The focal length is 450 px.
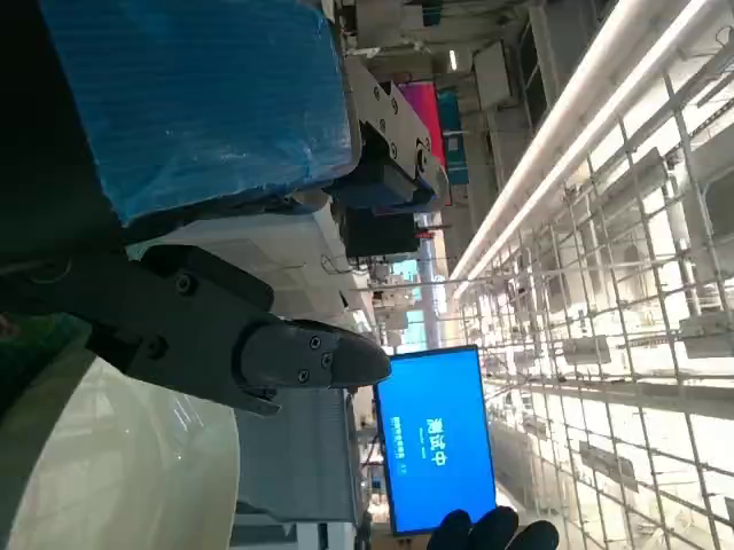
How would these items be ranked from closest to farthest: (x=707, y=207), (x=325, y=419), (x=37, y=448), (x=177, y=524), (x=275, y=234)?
(x=37, y=448)
(x=177, y=524)
(x=325, y=419)
(x=275, y=234)
(x=707, y=207)

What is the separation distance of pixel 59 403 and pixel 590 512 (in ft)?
18.506

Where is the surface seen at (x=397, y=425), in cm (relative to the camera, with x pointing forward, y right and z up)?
(124.0, 8.8, -40.8)

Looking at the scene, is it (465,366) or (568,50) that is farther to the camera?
(568,50)

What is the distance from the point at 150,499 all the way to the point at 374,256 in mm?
1699

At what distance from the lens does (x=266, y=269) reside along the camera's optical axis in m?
2.245

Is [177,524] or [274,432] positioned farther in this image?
[274,432]

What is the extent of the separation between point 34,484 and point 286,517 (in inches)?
37.32

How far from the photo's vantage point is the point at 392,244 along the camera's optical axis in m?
2.014

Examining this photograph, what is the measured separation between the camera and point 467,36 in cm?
519.1

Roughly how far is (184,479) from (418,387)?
3.084 ft

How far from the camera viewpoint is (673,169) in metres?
3.171

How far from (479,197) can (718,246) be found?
3.043 m

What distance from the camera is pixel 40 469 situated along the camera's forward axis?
0.802 feet

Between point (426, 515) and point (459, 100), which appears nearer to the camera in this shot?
point (426, 515)

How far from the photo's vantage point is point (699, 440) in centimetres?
318.5

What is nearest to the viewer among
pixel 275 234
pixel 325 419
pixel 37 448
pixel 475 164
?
pixel 37 448

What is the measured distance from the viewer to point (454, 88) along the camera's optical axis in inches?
233.72

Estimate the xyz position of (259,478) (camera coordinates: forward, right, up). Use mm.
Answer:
(1110, -262, -498)

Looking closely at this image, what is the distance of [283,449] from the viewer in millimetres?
1110

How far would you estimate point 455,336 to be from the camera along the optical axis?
5789 millimetres

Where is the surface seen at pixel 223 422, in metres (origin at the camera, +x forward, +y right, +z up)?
(0.402, -0.128, -0.130)

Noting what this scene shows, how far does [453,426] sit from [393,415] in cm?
16.8
